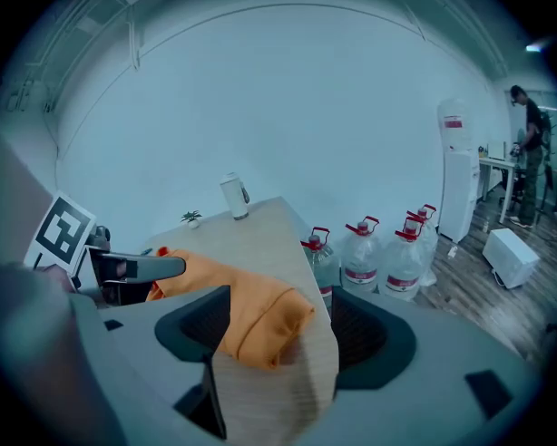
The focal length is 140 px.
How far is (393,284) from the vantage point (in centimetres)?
61.8

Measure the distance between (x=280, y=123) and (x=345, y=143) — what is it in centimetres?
39.0

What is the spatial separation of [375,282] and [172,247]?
113.6 centimetres

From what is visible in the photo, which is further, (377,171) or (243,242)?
(377,171)

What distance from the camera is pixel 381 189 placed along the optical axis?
2.679 ft

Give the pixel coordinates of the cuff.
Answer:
(268,329)

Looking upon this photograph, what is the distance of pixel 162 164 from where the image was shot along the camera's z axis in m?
0.659

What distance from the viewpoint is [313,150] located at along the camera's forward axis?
0.709 metres

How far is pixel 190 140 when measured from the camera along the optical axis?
63.0 cm

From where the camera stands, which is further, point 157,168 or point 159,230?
point 159,230

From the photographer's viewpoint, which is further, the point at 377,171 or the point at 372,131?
the point at 377,171

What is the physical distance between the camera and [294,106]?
0.610 meters

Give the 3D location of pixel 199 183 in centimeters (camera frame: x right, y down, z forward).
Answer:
(-47.1, -23.4, 73.2)

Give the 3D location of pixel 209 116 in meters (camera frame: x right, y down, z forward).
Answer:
(-0.381, -0.587, 0.593)

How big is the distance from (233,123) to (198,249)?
66.1cm

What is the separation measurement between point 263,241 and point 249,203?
1.624ft

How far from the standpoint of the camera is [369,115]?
62.9 cm

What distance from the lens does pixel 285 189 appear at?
78.2 cm
